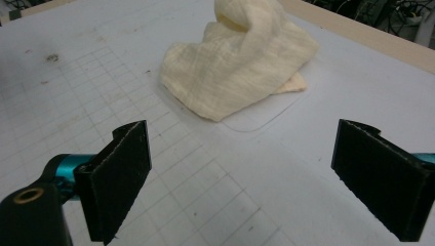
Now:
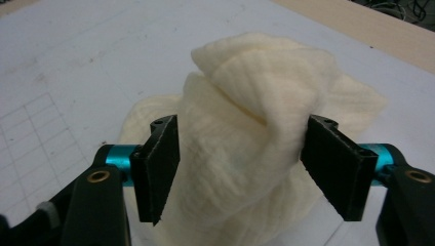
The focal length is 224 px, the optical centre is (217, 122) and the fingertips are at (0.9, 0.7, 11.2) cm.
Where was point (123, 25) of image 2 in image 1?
[156, 11]
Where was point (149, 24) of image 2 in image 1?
[174, 11]
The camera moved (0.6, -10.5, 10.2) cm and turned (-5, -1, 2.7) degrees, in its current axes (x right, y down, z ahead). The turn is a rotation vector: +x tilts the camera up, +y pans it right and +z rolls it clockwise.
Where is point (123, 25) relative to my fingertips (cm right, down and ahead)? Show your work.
Match in image 1: (156, 11)
Lens distortion: small
With the camera's turn undone = (156, 11) rotated by (5, 1, -2.7) degrees = (151, -11)
Parallax in y = -11 - 25 = -36 px
Pixels from centre = -11 - 122 = -133 px
Depth = (focal length · move down - pixels from centre · move ahead) / parallax = (224 · (-10.5) - (-133) · 10.2) / (-36) = (-2352 - (-1356.6)) / (-36) = -995.4 / (-36) = 27.6 cm
Right of the camera ≈ -11.6 cm
Down from the camera ≈ -12.1 cm
From the fingertips = (right, down, depth) - fingertips = (-11.6, -12.1, 27.6) - (0.9, 0.7, 11.2) = (-12.5, -12.8, 16.4) cm
Between the fingers? no
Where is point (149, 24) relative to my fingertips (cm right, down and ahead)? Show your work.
Match in image 1: (174, 11)
Lens distortion: small
With the camera's turn undone = (174, 11) rotated by (5, 1, -2.7) degrees = (170, -12)
Parallax in y = -12 - 24 = -36 px
Pixels from centre = -12 - 122 = -134 px
Depth = (focal length · move down - pixels from centre · move ahead) / parallax = (224 · (-10.5) - (-134) · 10.2) / (-36) = (-2352 - (-1366.8)) / (-36) = -985.2 / (-36) = 27.4 cm
Right of the camera ≈ -8.4 cm
Down from the camera ≈ -12.2 cm
From the fingertips = (right, down, depth) - fingertips = (-8.4, -12.2, 27.4) - (0.9, 0.7, 11.2) = (-9.3, -12.9, 16.2) cm
Between the fingers? no
